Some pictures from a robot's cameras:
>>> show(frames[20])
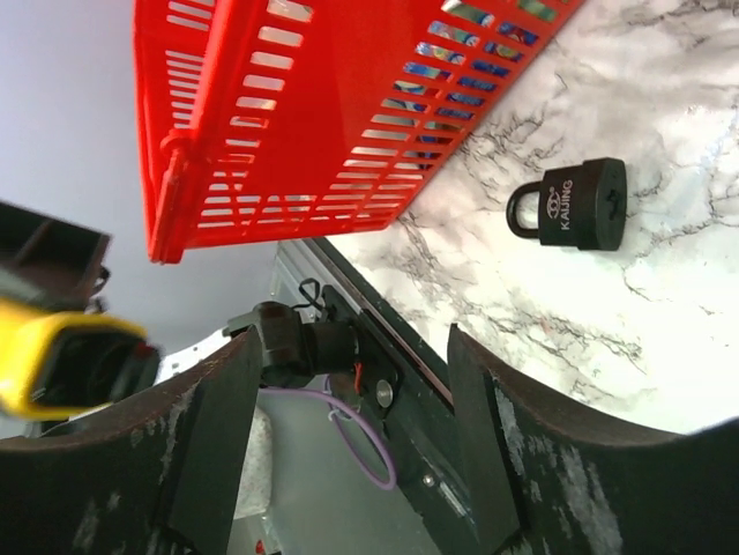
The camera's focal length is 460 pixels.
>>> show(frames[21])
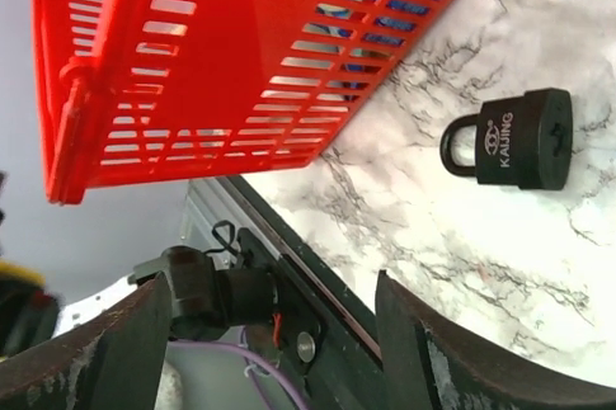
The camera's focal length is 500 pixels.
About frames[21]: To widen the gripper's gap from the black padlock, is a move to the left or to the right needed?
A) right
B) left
B
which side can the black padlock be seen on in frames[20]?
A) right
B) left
A
